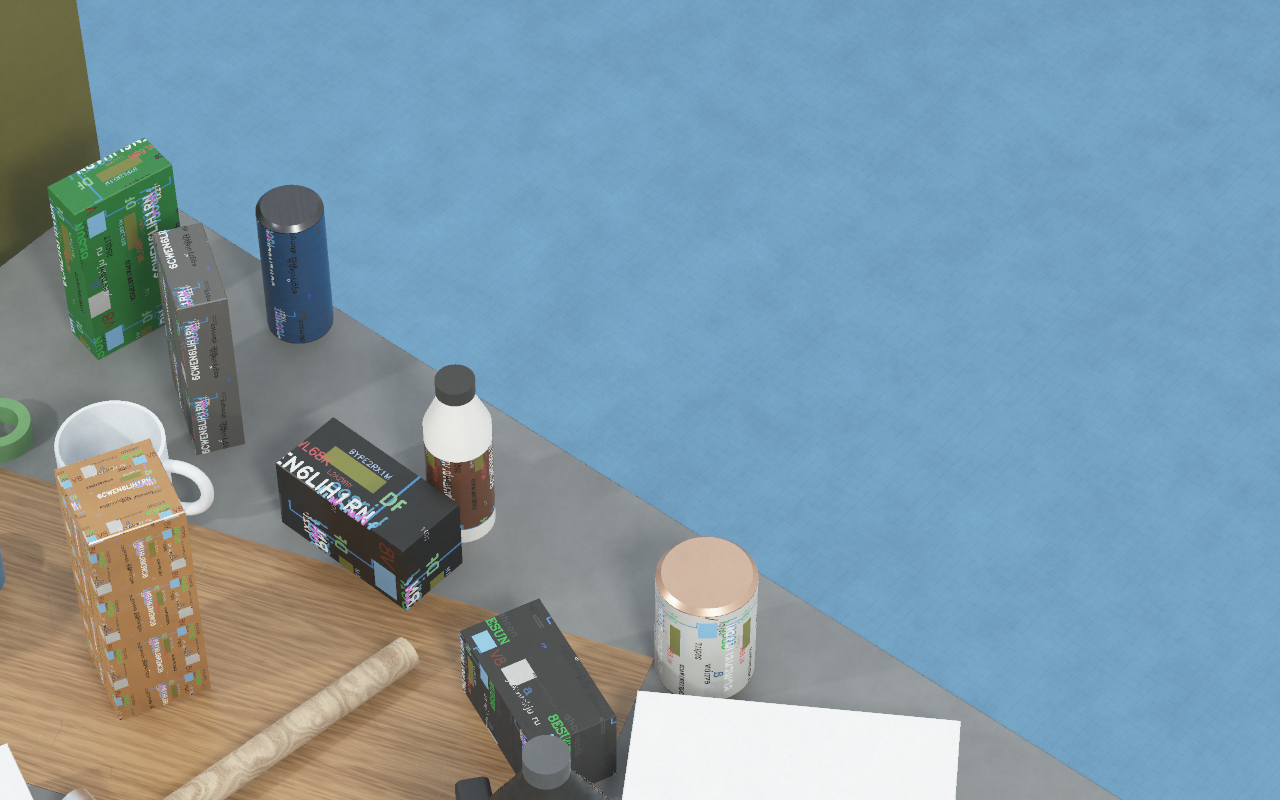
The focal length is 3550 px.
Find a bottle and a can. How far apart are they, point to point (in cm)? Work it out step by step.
Bottle: pixel (461, 449), depth ~ 261.6 cm
Can: pixel (705, 617), depth ~ 251.7 cm
Difference across the image ~ 21.4 cm
Depth difference = 261.6 - 251.7 = 9.9 cm
Distance = sqrt(difference across the image**2 + depth difference**2) = sqrt(21.4**2 + 9.9**2) = 23.6 cm
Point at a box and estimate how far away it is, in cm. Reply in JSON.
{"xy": [134, 577], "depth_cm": 247.7}
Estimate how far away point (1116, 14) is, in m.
4.296
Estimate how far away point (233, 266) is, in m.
2.889
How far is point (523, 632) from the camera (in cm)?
254.9
